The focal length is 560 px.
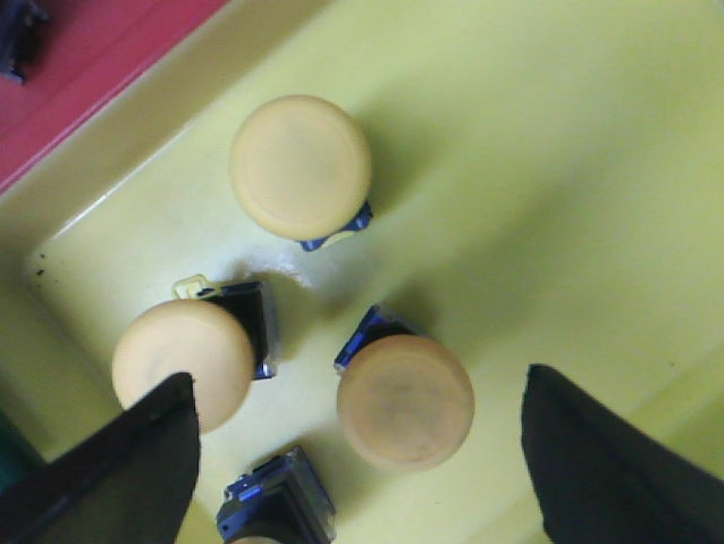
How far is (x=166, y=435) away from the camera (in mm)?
96

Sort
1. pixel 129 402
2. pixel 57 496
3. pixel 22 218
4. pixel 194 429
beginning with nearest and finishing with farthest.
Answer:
pixel 57 496 < pixel 194 429 < pixel 129 402 < pixel 22 218

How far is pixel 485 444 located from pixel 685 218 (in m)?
0.121

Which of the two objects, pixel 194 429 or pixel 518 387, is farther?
pixel 518 387

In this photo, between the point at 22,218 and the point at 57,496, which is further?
the point at 22,218

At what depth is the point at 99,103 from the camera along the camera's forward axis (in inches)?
7.64

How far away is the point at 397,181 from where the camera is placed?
0.742 feet

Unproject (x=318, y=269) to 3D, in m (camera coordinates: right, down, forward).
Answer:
(-0.018, -0.001, 0.228)

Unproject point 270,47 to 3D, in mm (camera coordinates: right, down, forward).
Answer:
(-36, -89, 219)

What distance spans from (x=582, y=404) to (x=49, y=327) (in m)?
0.209

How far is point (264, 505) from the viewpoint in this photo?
7.58 inches

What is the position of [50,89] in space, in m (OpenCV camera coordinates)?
(-0.125, -0.073, 0.224)

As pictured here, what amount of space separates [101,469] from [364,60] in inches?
7.36

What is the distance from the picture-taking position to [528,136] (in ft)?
0.737

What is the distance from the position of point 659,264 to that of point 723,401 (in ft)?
0.194

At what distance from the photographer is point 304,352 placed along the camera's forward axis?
23.0cm

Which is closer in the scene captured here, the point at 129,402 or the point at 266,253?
the point at 129,402

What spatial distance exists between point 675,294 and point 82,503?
0.225 meters

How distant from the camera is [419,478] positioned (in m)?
0.233

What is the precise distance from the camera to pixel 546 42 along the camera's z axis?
22.3 centimetres

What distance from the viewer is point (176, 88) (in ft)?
0.671

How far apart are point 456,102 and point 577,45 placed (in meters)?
0.052

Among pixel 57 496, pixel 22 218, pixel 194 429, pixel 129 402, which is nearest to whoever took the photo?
pixel 57 496
